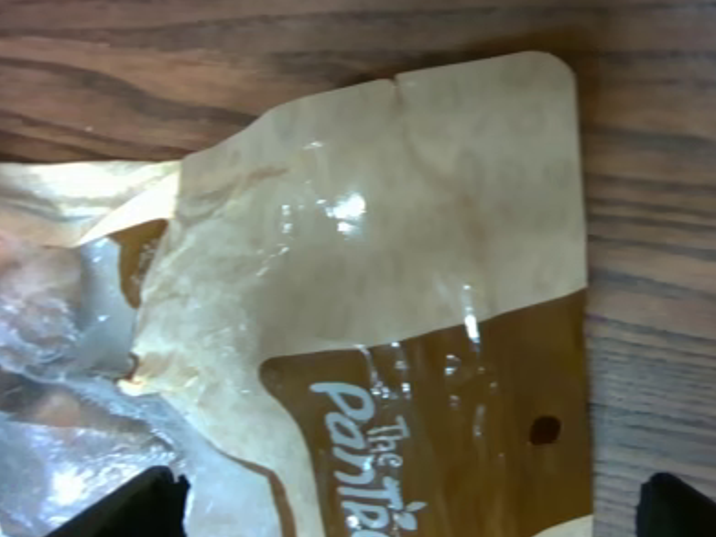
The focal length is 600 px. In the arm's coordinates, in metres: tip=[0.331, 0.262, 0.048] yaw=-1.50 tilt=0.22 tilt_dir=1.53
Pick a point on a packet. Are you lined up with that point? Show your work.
Packet: pixel (356, 341)
Where the gripper would land: (455, 410)
Error right in the picture ≈ -0.018 m
Error up in the picture ≈ 0.017 m
Picture right, in the arm's axes = (cos(yaw), sin(yaw)) = (cos(-1.50), sin(-1.50)) = (0.071, -0.997)
Picture up, in the arm's axes = (-sin(yaw), cos(yaw)) = (0.997, 0.071)
Move = error right × picture right + error up × picture up = -0.018 × (0.071, -0.997) + 0.017 × (0.997, 0.071) = (0.016, 0.019) m
Target = tip + move = (0.331, 0.262) + (0.016, 0.019) = (0.347, 0.281) m
Distance to move = √(0.016² + 0.019²) = 0.025 m
Lined up (within 0.02 m)? 0.025 ≥ 0.02, so no
